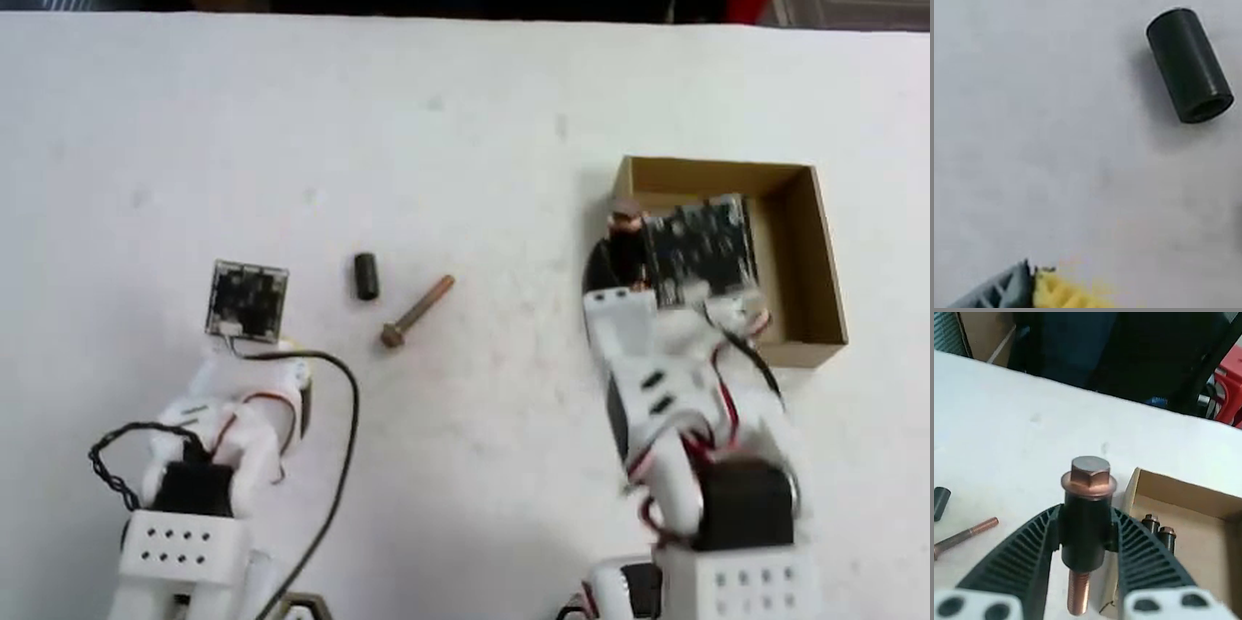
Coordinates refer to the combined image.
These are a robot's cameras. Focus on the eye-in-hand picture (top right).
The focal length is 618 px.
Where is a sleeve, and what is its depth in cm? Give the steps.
Pixel: (1188, 66)
Opposite edges: (1167, 11), (1210, 118)
Apparent size = sqrt((1210 - 1167)^2 + (118 - 11)^2) = 115 px
True size: about 3.8 cm
Distance = focal length * true size / apparent size = 618 * 3.8 / 115 = 20.4 cm
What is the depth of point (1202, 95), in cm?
19.0
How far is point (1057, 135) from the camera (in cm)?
20.5
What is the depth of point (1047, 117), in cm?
20.8
